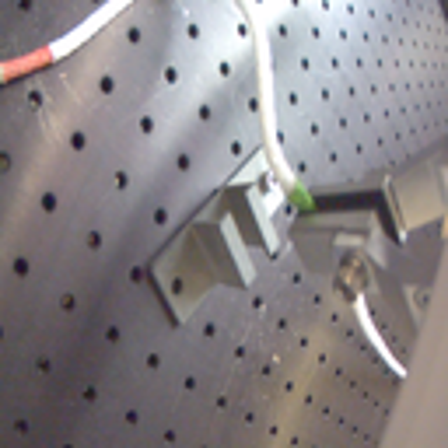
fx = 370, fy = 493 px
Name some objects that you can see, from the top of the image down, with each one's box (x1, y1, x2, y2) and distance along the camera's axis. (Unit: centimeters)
- white cable: [49, 0, 133, 63], 14.8 cm
- gray metal bracket: [150, 150, 284, 322], 18.4 cm

